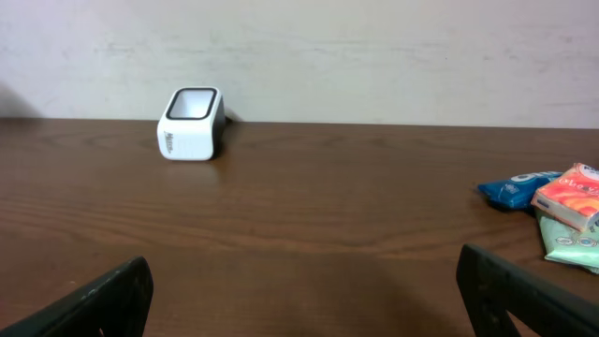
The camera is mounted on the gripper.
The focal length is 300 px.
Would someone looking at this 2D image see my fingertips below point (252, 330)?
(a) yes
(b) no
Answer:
(b)
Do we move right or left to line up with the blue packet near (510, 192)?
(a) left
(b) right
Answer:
(b)
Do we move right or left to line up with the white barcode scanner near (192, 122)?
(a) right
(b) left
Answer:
(b)
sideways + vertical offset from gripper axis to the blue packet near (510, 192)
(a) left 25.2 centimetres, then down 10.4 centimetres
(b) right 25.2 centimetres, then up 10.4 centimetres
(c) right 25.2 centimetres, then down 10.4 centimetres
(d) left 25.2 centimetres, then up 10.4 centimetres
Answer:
(c)
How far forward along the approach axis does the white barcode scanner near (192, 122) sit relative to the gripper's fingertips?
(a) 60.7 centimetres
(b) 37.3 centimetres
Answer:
(b)
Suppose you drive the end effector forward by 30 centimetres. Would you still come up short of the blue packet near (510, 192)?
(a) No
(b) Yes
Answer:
(a)
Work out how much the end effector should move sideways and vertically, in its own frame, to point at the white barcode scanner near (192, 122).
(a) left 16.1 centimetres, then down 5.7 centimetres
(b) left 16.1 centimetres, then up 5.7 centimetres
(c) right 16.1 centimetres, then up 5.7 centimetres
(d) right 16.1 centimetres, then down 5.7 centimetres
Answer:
(a)
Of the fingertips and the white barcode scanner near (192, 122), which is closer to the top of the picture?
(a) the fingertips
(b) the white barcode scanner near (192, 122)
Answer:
(b)
